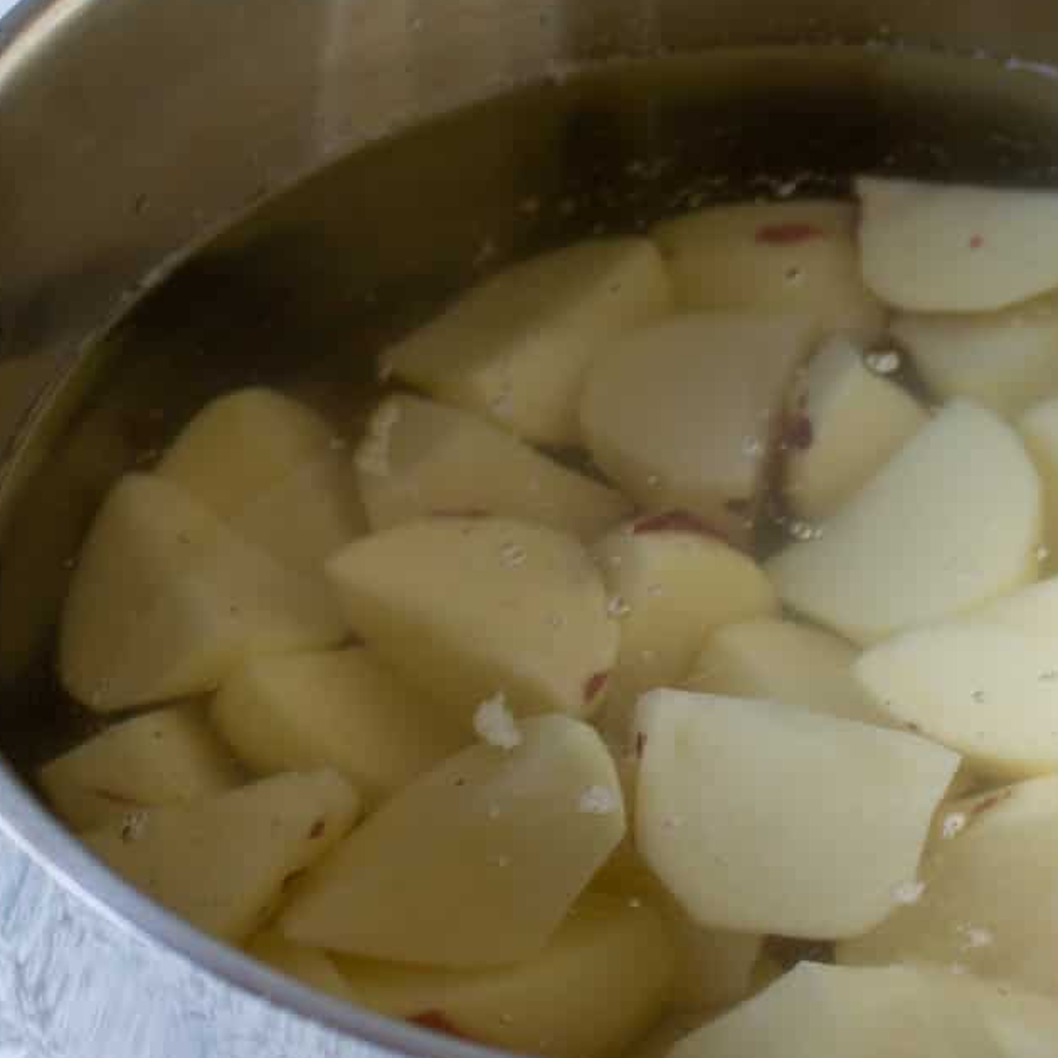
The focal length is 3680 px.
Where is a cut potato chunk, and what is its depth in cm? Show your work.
Pixel: (470, 853)
Edges: (303, 942), (614, 777)
Size in pixels = √((614 - 303)² + (942 - 777)²) = 352 px
Physical size ≈ 4.2 cm
Depth = focal length · physical size / size in pixels = 3680 · 4.2 / 352 = 43.9 cm
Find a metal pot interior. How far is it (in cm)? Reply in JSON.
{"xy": [793, 66], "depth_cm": 54.7}
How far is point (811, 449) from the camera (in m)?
0.499
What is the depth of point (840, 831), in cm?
43.8
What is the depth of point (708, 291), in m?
0.528
